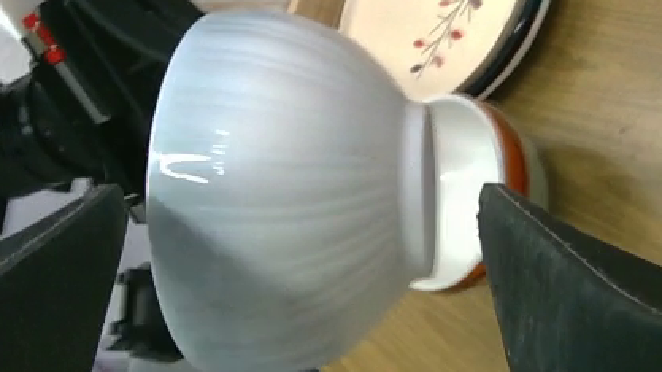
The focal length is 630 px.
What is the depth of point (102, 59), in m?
0.241
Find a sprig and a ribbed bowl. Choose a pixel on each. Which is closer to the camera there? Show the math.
Sprig: at (451, 27), depth ≈ 45.4 cm
Ribbed bowl: at (291, 193), depth ≈ 15.0 cm
Comparison: 15.0 < 45.4
Answer: ribbed bowl
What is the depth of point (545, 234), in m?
0.107
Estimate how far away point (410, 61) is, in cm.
48.1
